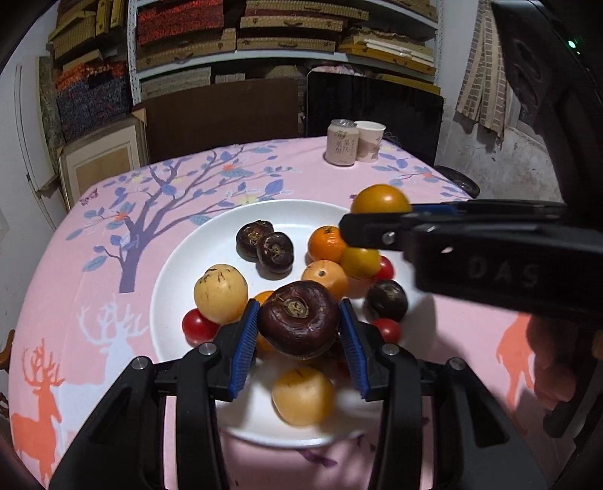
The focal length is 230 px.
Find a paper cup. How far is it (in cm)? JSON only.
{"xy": [371, 131], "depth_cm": 42.5}
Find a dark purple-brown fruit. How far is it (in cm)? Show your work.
Location: (298, 319)
Endpoints: (273, 293), (331, 346)
Size in pixels = √((331 − 273)² + (346 − 293)²) = 79 px
True size ≈ 4.1 cm
Distance from the camera = focal length × true size / size in pixels = 230 × 4.1 / 79 = 11.9 cm
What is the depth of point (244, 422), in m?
0.116
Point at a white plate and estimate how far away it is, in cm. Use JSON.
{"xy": [252, 419], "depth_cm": 12.3}
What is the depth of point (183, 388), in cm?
5.5
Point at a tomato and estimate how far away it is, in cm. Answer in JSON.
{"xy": [198, 329], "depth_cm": 15.9}
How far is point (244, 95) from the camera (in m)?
0.993
